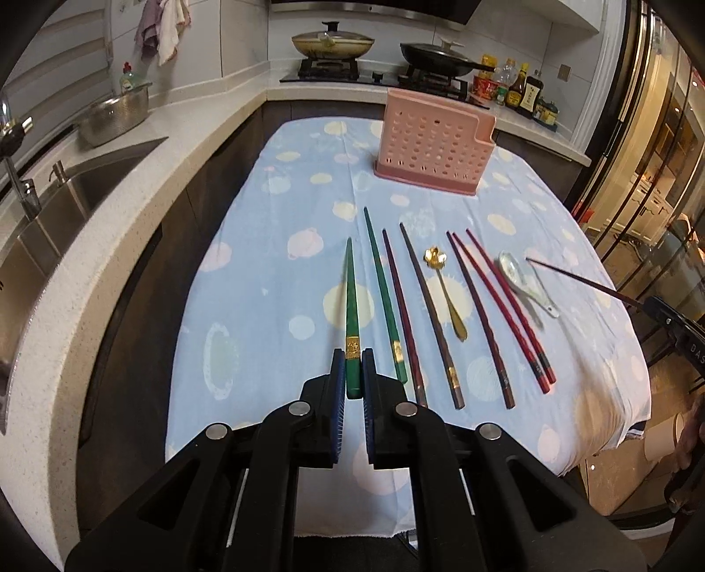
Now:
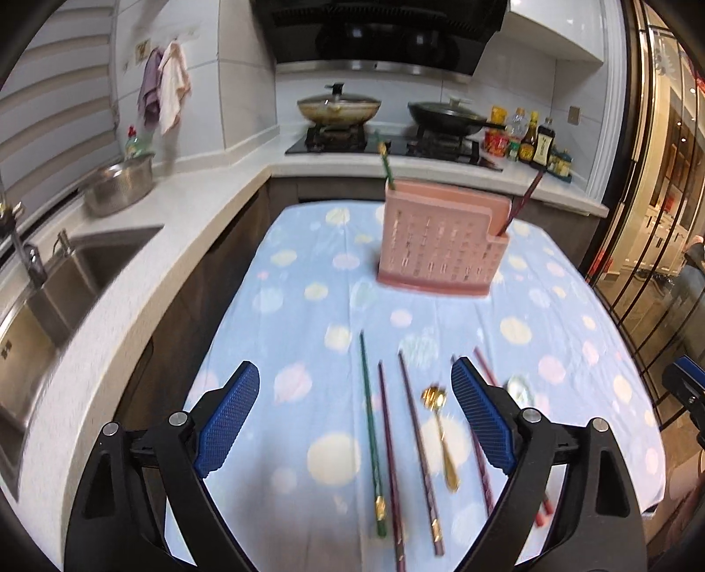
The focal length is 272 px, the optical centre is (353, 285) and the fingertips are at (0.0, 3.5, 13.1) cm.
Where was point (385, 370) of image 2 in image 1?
[389, 235]
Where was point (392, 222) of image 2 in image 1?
[391, 121]
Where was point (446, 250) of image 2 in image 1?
[439, 148]
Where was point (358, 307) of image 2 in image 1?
[361, 189]
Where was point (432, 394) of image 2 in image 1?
[434, 254]
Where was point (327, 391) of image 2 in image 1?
[338, 250]
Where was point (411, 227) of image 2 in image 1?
[408, 125]
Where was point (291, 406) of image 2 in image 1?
[305, 261]
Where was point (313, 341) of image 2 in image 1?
[321, 212]
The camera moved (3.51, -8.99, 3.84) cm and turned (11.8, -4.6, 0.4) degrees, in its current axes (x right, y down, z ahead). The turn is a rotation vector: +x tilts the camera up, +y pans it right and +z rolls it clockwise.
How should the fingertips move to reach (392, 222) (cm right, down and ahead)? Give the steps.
Match in image 1: (391, 121)
Lens distortion: too large to triangulate
Depth ≈ 33.9 cm
Right of the camera ≈ 5.1 cm
Down from the camera ≈ -8.0 cm
From the fingertips = (right, down, depth) − fingertips = (5.1, -8.0, 33.9) − (0.0, 3.5, 13.1) = (5.1, -11.5, 20.8) cm
Between the fingers? no
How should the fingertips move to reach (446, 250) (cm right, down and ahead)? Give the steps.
Match in image 1: (439, 148)
Lens distortion: too large to triangulate
Depth ≈ 34.7 cm
Right of the camera ≈ 12.5 cm
Down from the camera ≈ -4.7 cm
From the fingertips = (right, down, depth) − fingertips = (12.5, -4.7, 34.7) − (0.0, 3.5, 13.1) = (12.5, -8.2, 21.6) cm
Between the fingers? no
